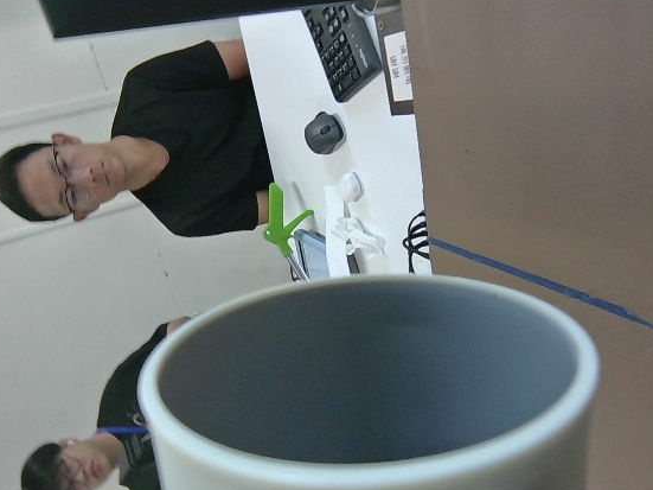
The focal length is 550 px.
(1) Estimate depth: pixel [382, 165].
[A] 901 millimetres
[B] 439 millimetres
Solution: [A] 901 millimetres
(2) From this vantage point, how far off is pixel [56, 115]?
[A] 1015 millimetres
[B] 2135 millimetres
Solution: [B] 2135 millimetres
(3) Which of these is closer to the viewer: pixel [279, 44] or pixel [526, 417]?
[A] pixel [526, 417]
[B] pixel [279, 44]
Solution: [A] pixel [526, 417]
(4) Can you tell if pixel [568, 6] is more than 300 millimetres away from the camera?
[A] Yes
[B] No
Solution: [A] Yes
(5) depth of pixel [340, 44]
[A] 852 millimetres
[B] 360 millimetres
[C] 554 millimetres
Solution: [A] 852 millimetres
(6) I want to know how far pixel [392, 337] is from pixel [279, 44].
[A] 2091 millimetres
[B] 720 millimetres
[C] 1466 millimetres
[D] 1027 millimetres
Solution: [D] 1027 millimetres
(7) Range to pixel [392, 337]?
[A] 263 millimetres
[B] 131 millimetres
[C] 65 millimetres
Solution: [B] 131 millimetres
